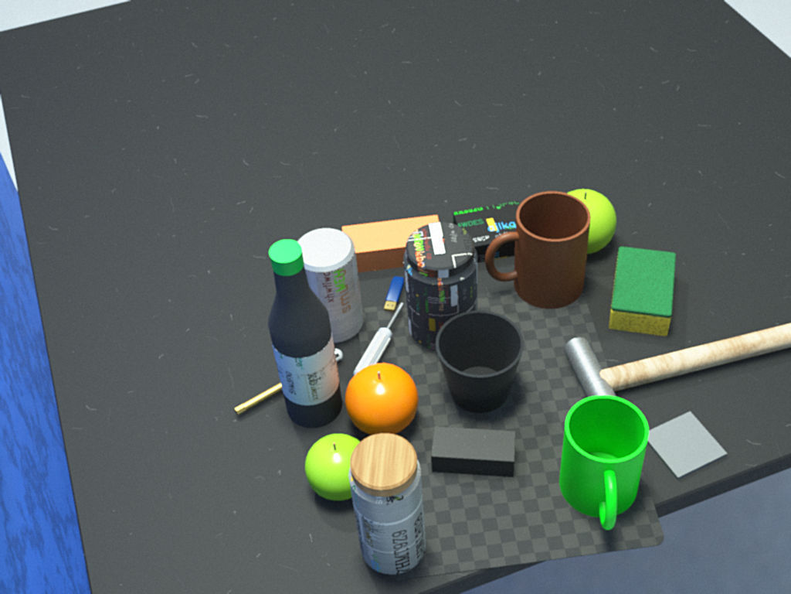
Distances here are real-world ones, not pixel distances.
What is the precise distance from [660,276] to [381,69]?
0.580 metres

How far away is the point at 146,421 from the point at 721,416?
0.604 meters

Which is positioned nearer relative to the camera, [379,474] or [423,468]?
[379,474]

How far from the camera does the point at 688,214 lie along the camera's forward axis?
1.273 m

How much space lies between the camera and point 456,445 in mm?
1023

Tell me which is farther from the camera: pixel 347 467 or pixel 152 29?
pixel 152 29

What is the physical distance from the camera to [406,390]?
103.5cm

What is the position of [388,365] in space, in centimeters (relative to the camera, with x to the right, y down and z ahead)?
(-0.7, 7.0, 105.3)

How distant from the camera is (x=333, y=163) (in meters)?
1.381

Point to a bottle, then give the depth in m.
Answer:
[302,342], 0.983 m

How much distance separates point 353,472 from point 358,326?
31.3 centimetres

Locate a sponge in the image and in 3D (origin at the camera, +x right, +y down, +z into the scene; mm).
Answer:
[643, 291], at (274, -6, 1140)

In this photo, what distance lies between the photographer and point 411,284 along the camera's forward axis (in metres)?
1.084

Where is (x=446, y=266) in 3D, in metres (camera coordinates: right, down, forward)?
(0.052, -0.031, 1.051)

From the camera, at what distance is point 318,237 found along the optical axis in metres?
1.104

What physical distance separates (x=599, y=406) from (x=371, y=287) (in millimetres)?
346

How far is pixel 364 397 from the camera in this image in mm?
1027

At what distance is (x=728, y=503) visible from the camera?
172.7 centimetres

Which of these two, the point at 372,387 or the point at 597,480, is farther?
the point at 372,387
